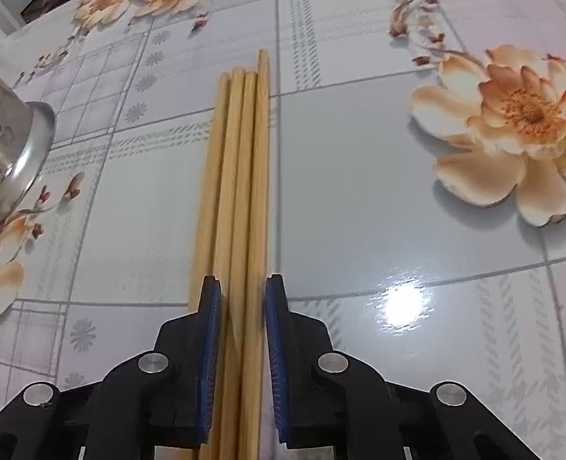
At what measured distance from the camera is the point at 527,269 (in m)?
0.113

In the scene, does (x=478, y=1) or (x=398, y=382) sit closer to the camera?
(x=398, y=382)

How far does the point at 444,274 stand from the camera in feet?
0.397

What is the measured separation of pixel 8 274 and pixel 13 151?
3.07 inches

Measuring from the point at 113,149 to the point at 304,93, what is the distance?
0.106 metres

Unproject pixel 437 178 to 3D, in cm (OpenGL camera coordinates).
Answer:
(5.9, 1.8, -13.6)

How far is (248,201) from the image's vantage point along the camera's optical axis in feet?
0.492

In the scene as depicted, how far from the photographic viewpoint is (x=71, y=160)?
0.643 feet

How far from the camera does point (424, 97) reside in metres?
0.154

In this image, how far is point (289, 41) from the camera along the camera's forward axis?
0.193m

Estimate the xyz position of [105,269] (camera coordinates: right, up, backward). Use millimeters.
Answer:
(-78, -19, -155)

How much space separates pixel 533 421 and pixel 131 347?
146 millimetres

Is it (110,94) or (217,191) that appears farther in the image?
(110,94)

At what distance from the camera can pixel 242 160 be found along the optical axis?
15.8 cm

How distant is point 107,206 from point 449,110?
6.47 inches

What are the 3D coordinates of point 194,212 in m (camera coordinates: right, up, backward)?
(-0.037, 0.007, -0.157)

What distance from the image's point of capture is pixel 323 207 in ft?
0.471

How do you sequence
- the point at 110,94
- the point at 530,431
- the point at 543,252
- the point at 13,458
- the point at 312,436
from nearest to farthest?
the point at 13,458 < the point at 312,436 < the point at 530,431 < the point at 543,252 < the point at 110,94

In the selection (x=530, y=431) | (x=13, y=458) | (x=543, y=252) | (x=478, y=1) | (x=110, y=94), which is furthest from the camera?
(x=110, y=94)

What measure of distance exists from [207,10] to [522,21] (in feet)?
0.681

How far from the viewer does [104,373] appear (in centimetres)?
13.3

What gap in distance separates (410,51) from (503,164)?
77 millimetres

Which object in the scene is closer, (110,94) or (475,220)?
(475,220)
